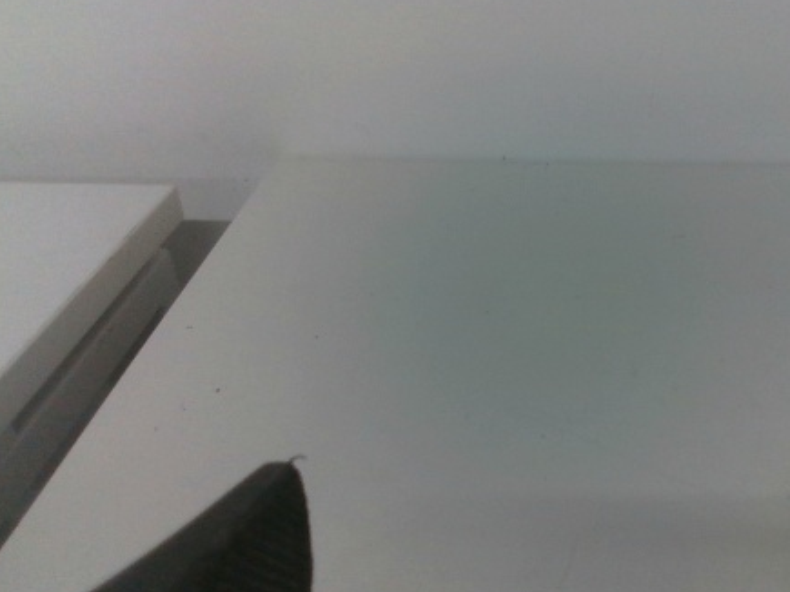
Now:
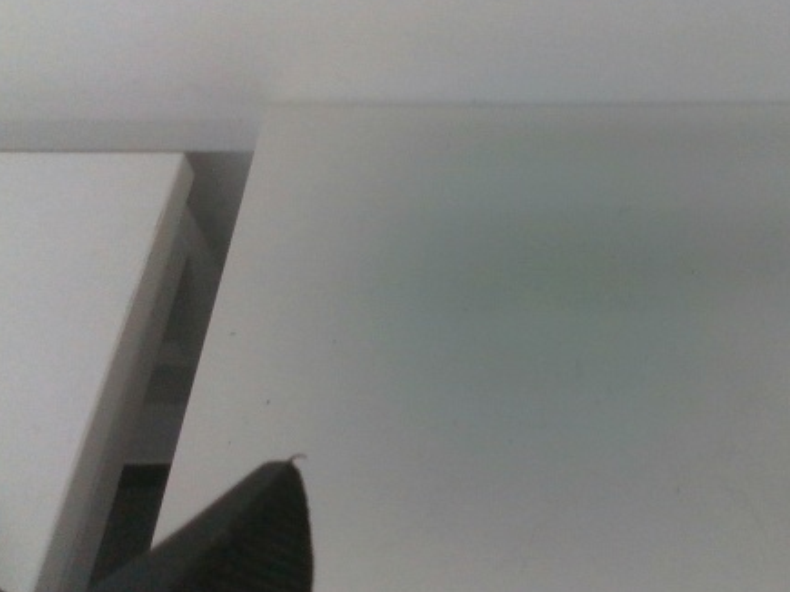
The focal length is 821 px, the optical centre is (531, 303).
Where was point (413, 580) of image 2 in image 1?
[394, 590]
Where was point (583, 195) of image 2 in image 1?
[626, 224]
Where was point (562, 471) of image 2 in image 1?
[616, 467]
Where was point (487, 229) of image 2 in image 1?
[514, 248]
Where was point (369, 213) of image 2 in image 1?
[376, 234]
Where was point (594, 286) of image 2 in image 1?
[645, 294]
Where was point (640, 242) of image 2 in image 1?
[696, 260]
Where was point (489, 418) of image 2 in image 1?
[514, 410]
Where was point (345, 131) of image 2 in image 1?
[358, 177]
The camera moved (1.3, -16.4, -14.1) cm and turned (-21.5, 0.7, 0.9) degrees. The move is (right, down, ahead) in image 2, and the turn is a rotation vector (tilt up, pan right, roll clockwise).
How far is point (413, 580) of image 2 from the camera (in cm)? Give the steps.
In image 1: (394, 590)
Lens distortion: small
Without the rotation = (394, 590) rotated by (21.5, -0.7, -0.9) degrees = (393, 273)
Shift in y = 273 - 580 = -307 px
Pixels from centre = 273 - 303 = -30 px
Depth = (focal length × move down - pixels from centre × move ahead) / shift = (821 × (-16.4) - (-30) × (-14.1)) / (-307) = (-13464.4 - 423) / (-307) = -13887.4 / (-307) = 45.2 cm
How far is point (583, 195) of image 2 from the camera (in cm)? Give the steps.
In image 1: (626, 224)
Lens distortion: small
Without the rotation = (626, 224) rotated by (21.5, -0.7, -0.9) degrees = (622, -117)
Shift in y = -117 - 195 = -312 px
Pixels from centre = -117 - 303 = -420 px
Depth = (focal length × move down - pixels from centre × move ahead) / shift = (821 × (-16.4) - (-420) × (-14.1)) / (-312) = (-13464.4 - 5922) / (-312) = -19386.4 / (-312) = 62.1 cm
